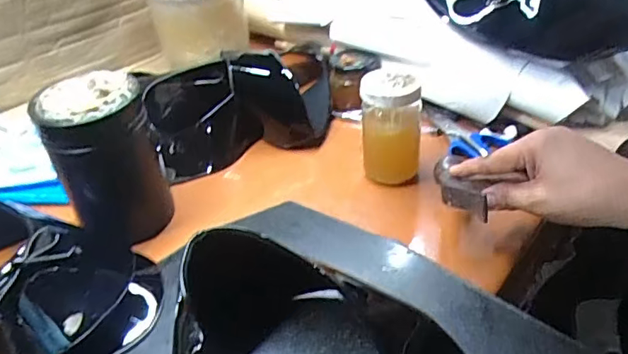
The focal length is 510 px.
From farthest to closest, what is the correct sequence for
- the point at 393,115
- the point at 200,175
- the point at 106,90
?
the point at 200,175, the point at 393,115, the point at 106,90

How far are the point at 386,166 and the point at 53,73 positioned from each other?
1.651ft

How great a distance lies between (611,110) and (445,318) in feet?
1.782

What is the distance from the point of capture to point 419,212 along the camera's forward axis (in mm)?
519

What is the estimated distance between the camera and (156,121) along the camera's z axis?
0.625m

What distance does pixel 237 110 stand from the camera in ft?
1.982

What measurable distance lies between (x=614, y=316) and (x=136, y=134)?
0.583 meters

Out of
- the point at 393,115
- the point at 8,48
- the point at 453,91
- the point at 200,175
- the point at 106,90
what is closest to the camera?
the point at 106,90

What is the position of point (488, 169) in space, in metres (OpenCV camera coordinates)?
(0.146, -0.006, 0.430)

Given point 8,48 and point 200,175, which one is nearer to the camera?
point 200,175

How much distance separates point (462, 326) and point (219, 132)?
367 mm

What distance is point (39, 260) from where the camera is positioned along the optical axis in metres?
0.393

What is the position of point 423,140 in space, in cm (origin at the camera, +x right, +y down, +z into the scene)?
(13.1, -4.4, 61.3)

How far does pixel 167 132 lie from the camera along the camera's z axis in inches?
24.61

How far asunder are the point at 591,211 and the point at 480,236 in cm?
12.3

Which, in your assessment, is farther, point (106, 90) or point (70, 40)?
point (70, 40)

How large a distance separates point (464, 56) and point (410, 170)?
0.750 ft

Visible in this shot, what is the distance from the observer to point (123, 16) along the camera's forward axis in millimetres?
758

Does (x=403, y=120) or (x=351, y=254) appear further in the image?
(x=403, y=120)

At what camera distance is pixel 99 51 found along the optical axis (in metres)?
0.802

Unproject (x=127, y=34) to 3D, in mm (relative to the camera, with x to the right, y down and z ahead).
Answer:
(-283, -216, 778)

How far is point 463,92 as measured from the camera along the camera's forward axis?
0.772m

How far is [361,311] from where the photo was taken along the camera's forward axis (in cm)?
35.9
